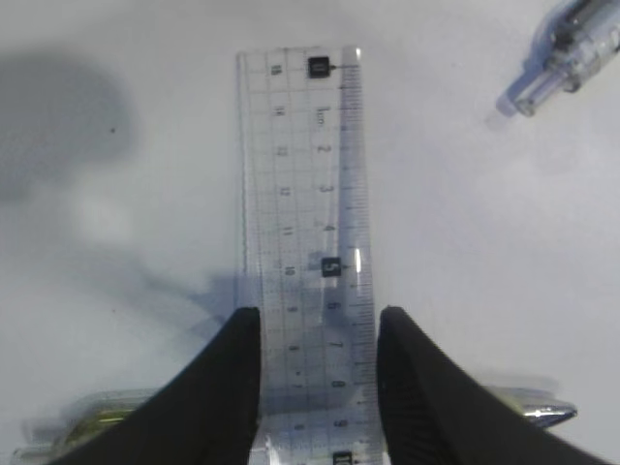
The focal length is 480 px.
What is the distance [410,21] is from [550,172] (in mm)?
53

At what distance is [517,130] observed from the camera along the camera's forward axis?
0.403 ft

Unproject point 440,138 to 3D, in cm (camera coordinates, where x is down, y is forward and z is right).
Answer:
(-2.0, 12.2, 3.3)

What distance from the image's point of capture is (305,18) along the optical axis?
0.116 m

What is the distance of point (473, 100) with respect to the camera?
0.397 feet

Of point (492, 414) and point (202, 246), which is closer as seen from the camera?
point (492, 414)

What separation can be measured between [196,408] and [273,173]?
6.1cm

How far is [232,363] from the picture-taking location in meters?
0.090

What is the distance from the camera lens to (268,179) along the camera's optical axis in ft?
0.394

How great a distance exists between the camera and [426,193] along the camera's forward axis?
124mm

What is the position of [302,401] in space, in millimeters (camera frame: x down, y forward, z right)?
(49, 128, -2)

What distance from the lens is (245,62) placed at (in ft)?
0.381

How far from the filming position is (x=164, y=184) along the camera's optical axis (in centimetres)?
12.0

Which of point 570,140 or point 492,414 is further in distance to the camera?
point 570,140

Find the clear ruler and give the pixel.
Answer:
[304,232]

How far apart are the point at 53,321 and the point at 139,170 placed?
0.045 metres

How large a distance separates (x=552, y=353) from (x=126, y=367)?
11.5 cm

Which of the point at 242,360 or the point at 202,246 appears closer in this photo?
the point at 242,360
